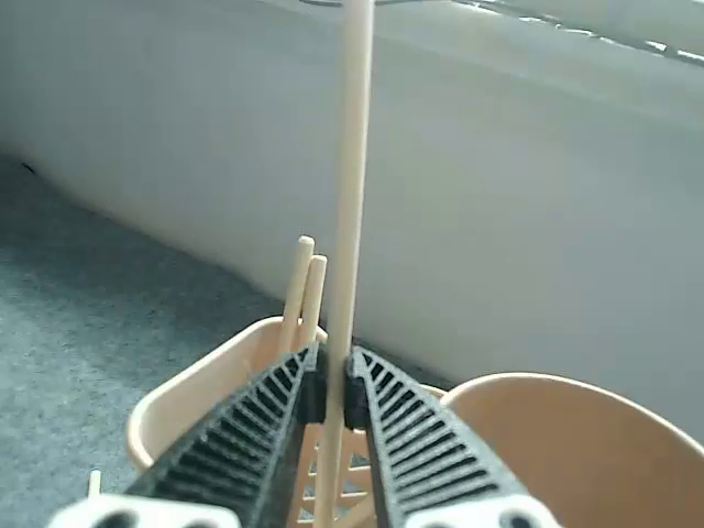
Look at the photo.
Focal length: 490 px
deeper of pixel (307, 406) and pixel (483, 459) ... Pixel (307, 406).
real distance pixel (136, 361) to pixel (142, 232) ... 20.4 cm.
distance between pixel (307, 406) and pixel (197, 255) ... 42.4 cm.
pixel (136, 361) camera distance ... 36.0 cm.
pixel (623, 447) distance to camera ... 12.7 cm.
camera range to pixel (503, 223) ... 36.1 cm.
pixel (483, 459) to pixel (503, 223) straight line ... 29.2 cm.
